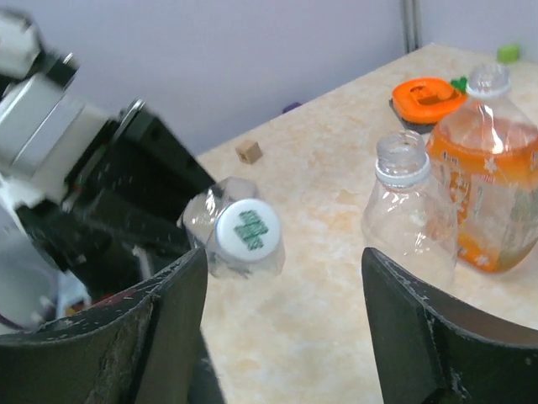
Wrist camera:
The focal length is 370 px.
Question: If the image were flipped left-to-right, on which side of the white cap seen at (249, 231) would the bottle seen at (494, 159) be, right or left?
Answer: left

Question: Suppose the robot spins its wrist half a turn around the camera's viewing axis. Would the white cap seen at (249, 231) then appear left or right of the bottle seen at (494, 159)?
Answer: right

